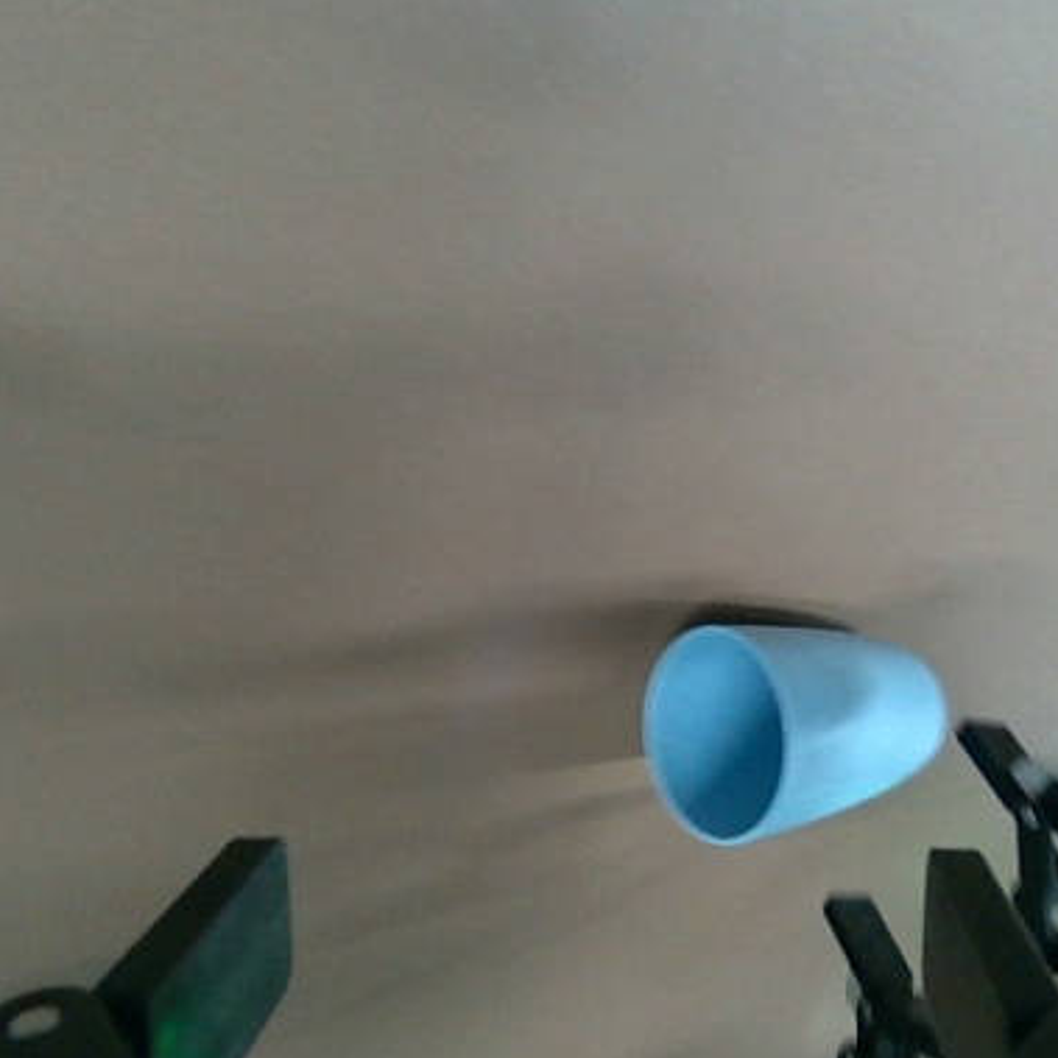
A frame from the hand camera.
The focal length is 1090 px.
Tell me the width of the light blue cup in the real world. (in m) 0.069 m
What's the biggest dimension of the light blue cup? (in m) 0.121 m
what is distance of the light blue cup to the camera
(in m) 0.369 m
